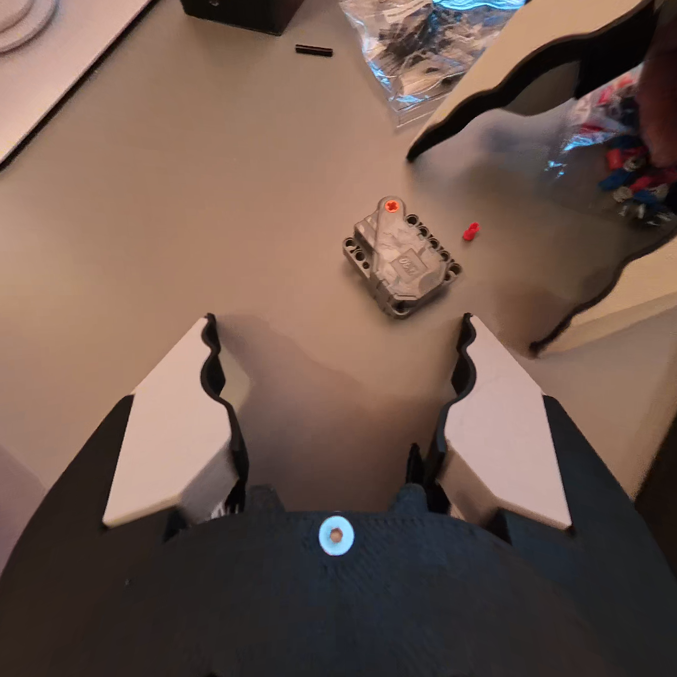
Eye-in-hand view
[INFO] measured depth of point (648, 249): 0.10 meters
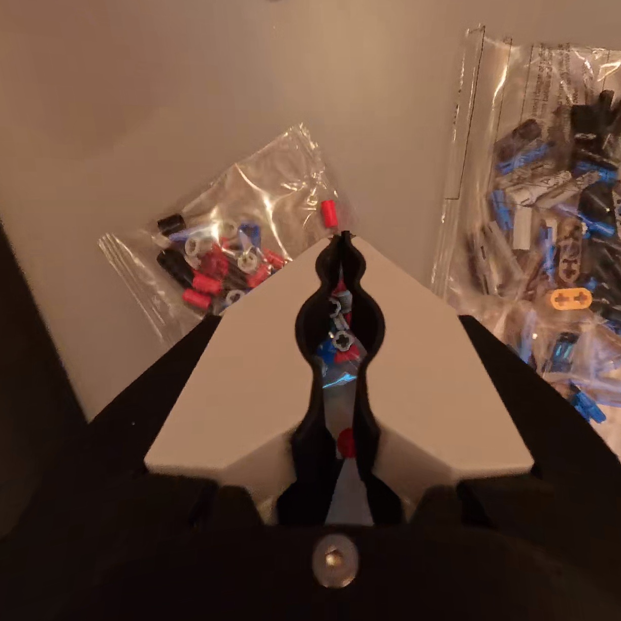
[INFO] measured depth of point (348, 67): 0.15 meters
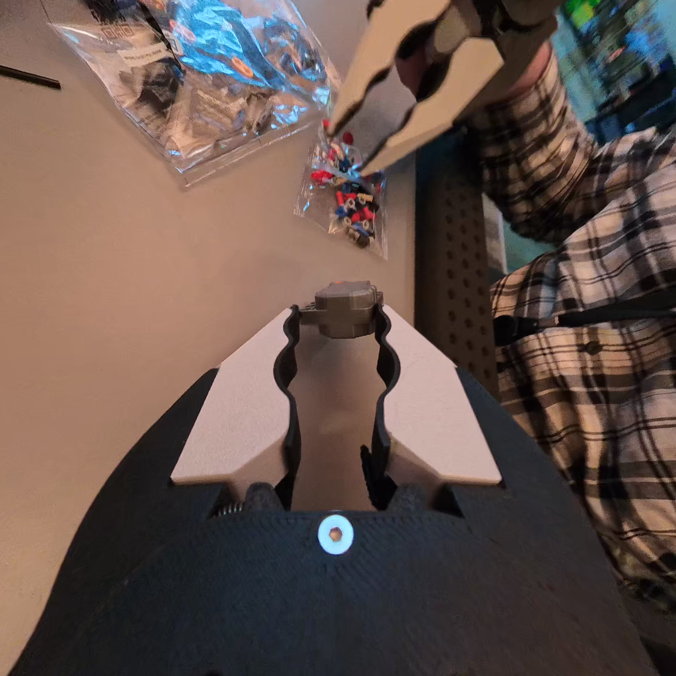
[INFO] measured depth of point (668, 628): 0.23 meters
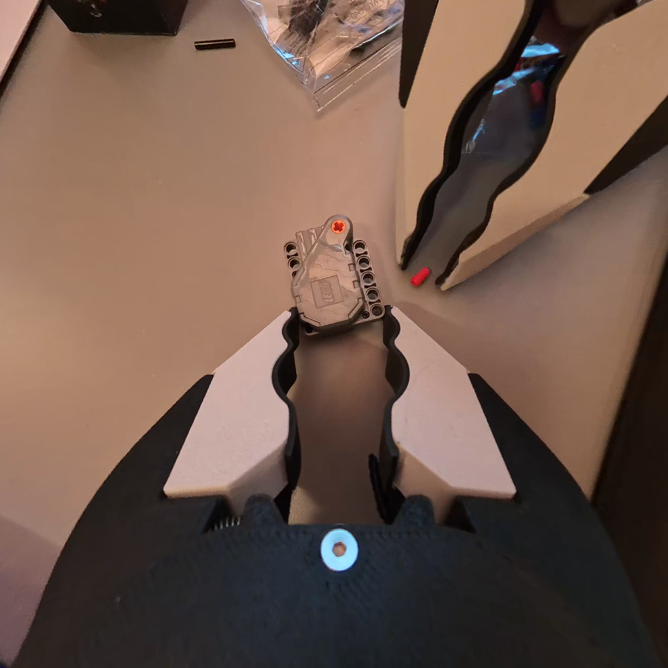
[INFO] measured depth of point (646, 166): 0.15 meters
